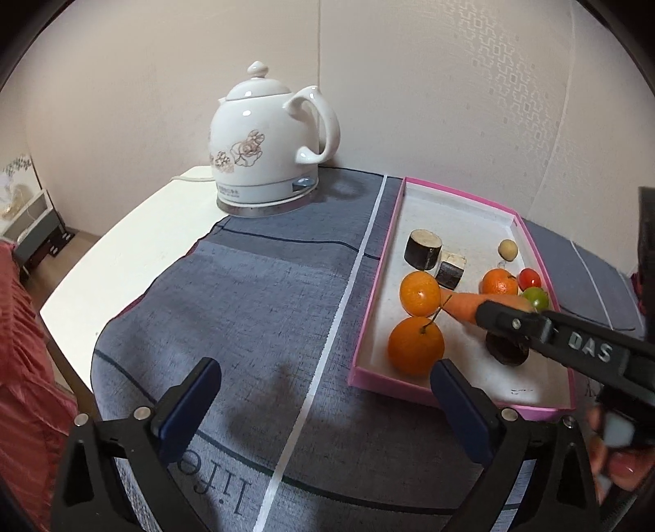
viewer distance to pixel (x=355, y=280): 22.0 centimeters
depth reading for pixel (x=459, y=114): 26.9 centimeters
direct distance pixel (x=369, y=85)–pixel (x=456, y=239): 26.0 centimeters
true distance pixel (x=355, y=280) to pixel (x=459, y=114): 30.6 centimeters
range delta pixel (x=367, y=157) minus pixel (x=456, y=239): 10.1 centimeters
